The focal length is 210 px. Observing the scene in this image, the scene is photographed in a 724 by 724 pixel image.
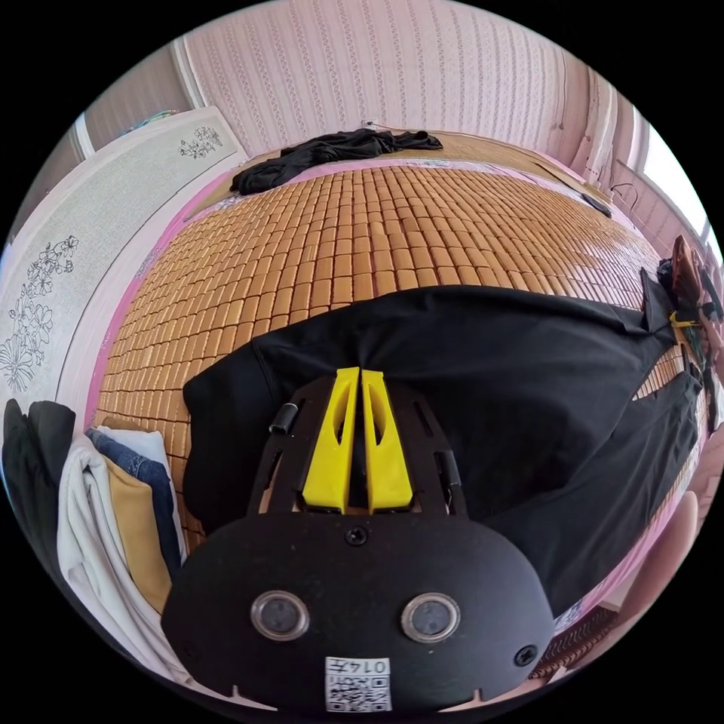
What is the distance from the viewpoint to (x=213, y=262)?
12.83 inches

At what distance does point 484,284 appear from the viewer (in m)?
0.221

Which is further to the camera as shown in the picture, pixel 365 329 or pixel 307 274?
pixel 307 274

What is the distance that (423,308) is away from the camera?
20.3 centimetres

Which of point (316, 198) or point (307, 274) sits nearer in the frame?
point (307, 274)

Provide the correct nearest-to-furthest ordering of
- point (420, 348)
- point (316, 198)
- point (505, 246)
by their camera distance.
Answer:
point (420, 348)
point (505, 246)
point (316, 198)

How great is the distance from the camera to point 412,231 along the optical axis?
0.273 metres

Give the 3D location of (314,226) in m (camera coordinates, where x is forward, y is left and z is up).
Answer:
(0.310, 0.088, 0.246)

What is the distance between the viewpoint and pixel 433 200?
1.042 ft

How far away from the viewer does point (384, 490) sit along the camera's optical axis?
6.3 centimetres

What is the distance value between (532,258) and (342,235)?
0.980 feet

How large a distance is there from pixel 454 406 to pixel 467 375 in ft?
0.096

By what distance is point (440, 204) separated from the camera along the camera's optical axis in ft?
1.012

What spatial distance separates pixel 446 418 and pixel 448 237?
258 mm

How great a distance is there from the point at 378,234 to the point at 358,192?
0.629 feet

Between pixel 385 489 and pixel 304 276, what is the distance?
0.871 feet

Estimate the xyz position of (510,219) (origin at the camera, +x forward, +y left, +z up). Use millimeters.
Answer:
(287, -279, 288)

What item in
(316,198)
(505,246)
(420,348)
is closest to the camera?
(420,348)

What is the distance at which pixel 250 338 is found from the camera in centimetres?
23.0

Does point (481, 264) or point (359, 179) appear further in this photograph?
point (359, 179)

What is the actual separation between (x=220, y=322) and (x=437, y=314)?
274 millimetres

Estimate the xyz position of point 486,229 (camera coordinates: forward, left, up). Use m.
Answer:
(0.272, -0.202, 0.233)

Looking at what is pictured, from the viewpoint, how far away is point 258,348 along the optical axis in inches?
7.83
